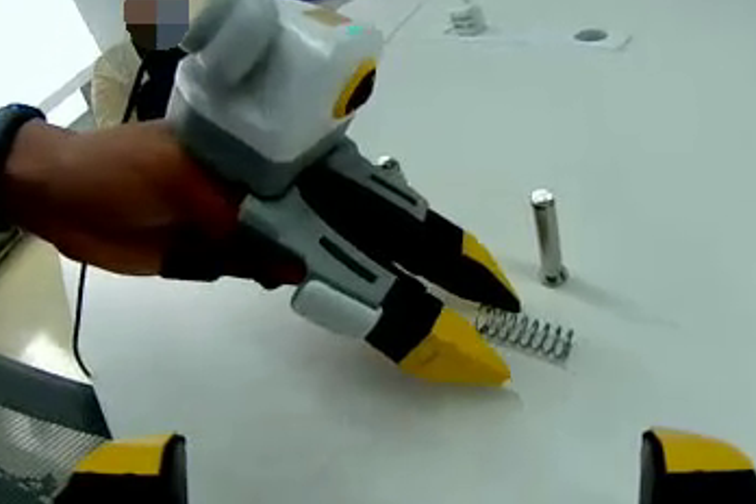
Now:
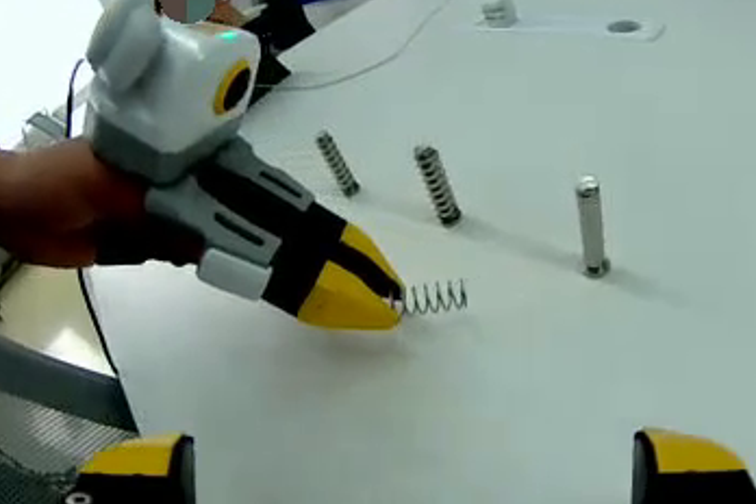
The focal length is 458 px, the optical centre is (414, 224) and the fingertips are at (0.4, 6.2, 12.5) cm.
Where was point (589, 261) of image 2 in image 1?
[547, 271]
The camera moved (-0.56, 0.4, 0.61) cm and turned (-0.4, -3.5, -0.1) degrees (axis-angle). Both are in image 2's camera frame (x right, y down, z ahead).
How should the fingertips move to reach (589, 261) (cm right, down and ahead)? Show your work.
In image 1: (547, 271)
Lens distortion: too large to triangulate
Depth ≈ 22.9 cm
Right of the camera ≈ 9.2 cm
Down from the camera ≈ 2.0 cm
From the fingertips = (right, down, depth) - fingertips = (9.2, 2.0, 22.9) - (0.4, 6.2, 12.5) = (8.8, -4.2, 10.4) cm
If I closed now, would that point be between the fingertips? no
